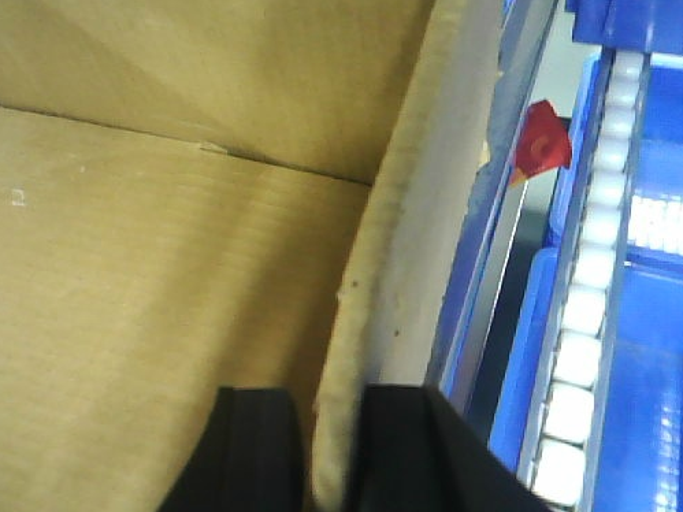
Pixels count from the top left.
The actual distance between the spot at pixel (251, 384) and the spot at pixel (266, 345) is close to 2.0 centimetres.
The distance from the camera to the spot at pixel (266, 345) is 29.6 centimetres.
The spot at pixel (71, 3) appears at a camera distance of 28.4 centimetres.
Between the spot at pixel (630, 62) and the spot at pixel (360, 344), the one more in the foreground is the spot at pixel (360, 344).
